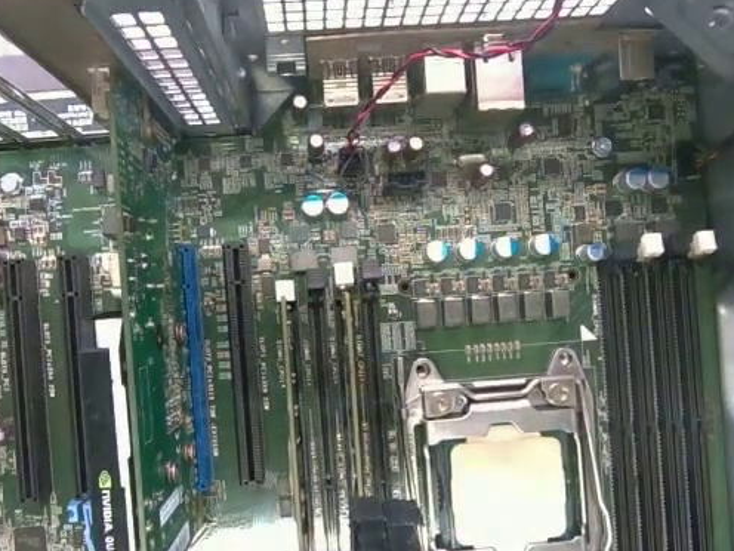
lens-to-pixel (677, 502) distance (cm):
22.9
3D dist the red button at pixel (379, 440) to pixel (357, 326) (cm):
can't see any red button
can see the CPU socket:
yes
